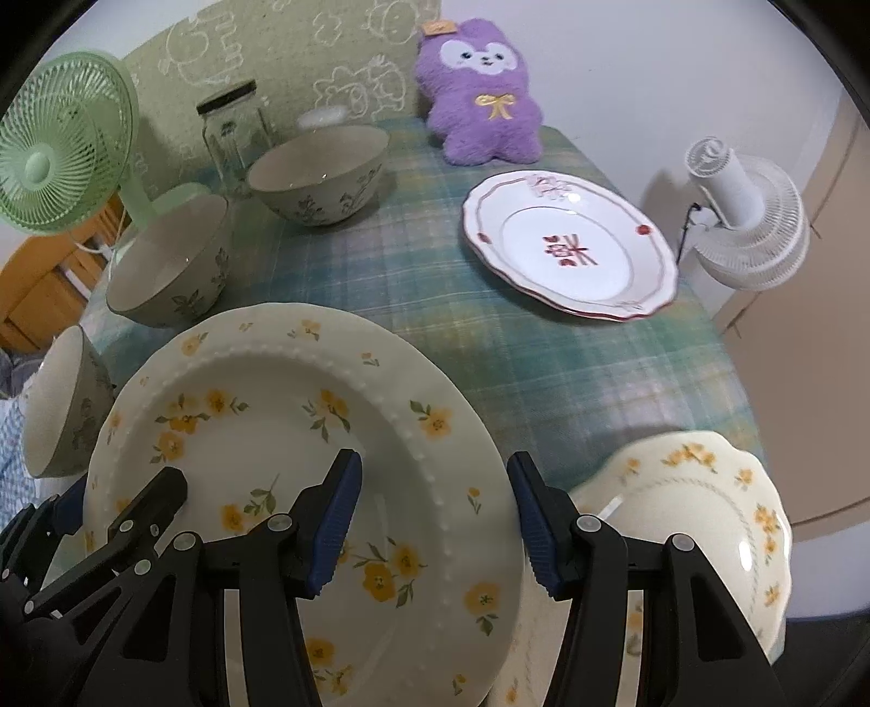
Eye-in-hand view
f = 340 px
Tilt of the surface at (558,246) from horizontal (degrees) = 1 degree
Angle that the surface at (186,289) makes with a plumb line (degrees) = 17 degrees
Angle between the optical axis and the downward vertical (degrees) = 31 degrees
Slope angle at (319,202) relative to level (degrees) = 73 degrees
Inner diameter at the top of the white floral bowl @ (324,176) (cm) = 11.3 centimetres
